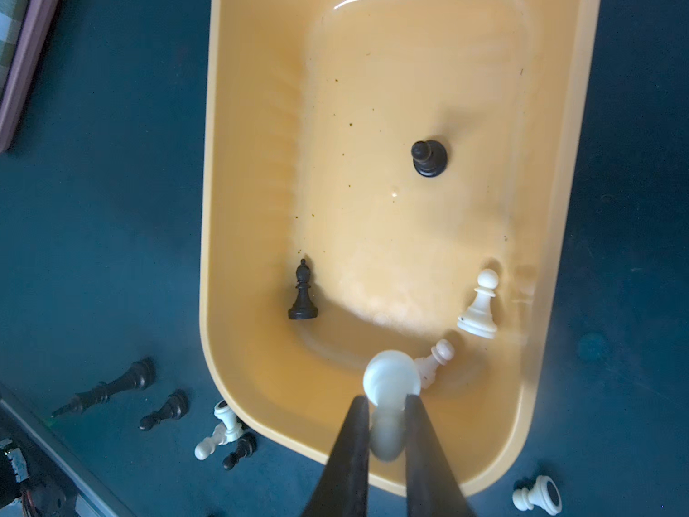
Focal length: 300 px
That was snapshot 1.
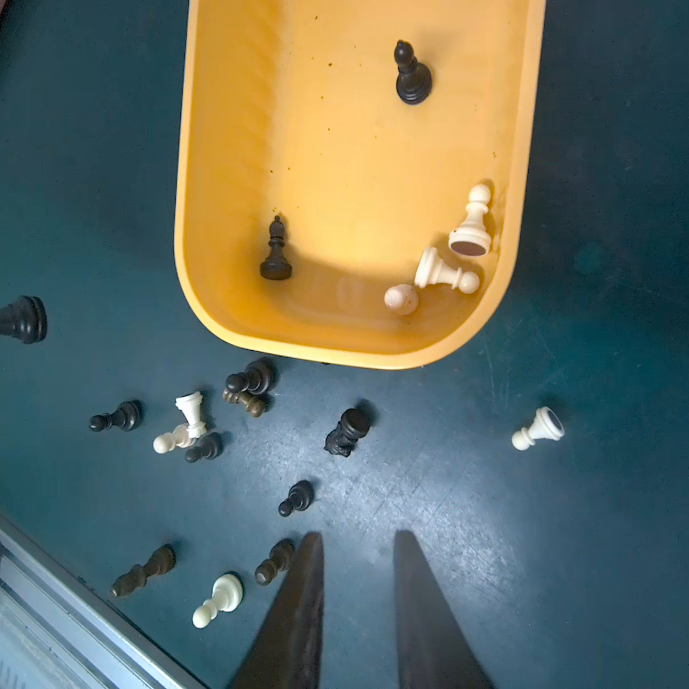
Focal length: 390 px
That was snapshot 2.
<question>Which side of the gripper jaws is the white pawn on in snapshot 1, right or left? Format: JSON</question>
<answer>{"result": "right"}</answer>
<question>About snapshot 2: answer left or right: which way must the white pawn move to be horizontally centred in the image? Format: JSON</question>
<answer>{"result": "right"}</answer>
